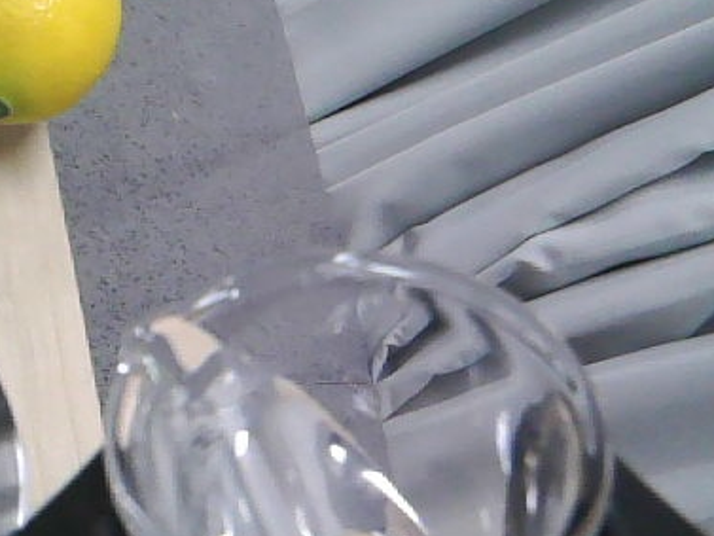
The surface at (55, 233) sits 36 cm from the camera.
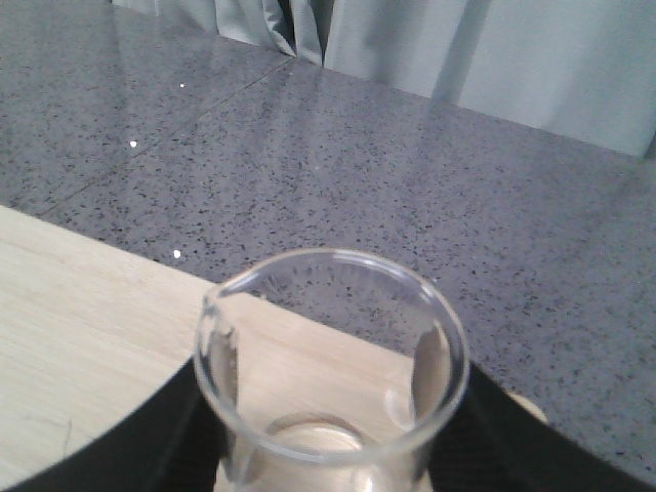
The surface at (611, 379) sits 21 cm from the camera.
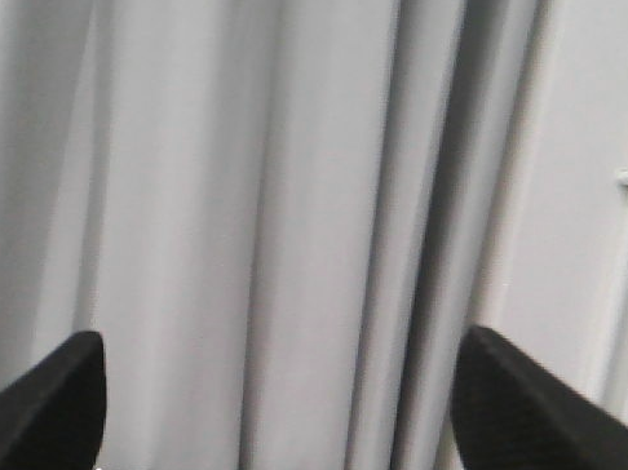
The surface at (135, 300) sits 63 cm from the camera.
